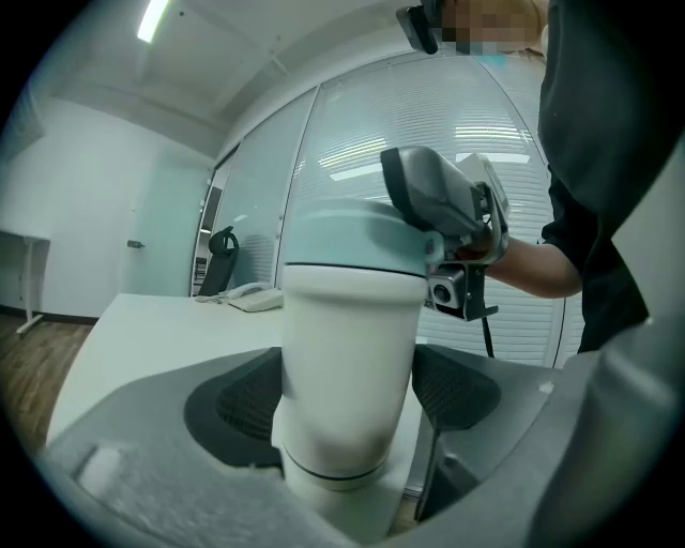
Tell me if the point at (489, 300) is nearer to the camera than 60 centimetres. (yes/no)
Yes.
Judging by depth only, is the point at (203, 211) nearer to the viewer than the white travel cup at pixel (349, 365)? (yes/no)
No.
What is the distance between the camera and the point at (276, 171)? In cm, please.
About 88.3 centimetres.
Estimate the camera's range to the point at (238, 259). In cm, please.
About 99.4 centimetres.
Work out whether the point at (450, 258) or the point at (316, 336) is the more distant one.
The point at (450, 258).
